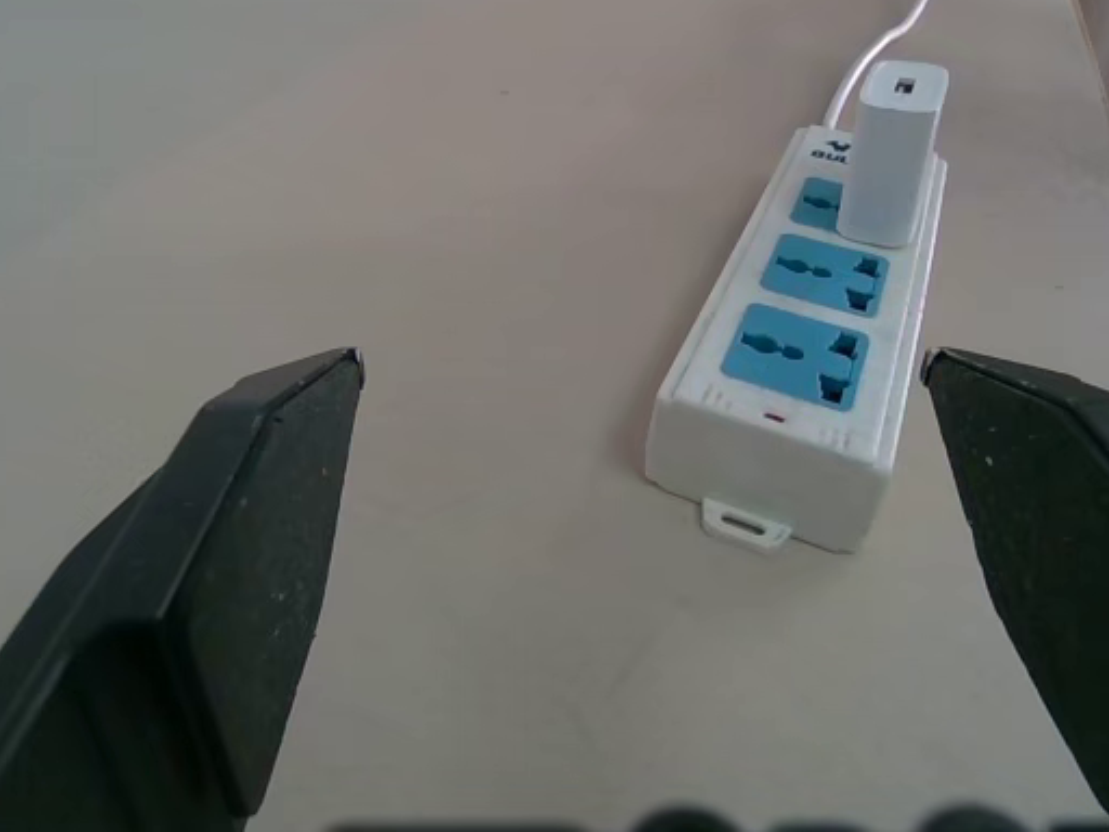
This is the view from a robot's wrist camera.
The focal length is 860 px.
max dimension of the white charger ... 5.5 cm
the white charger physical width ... 2.3 cm
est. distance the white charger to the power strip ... 6.3 cm
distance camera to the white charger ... 24.4 cm
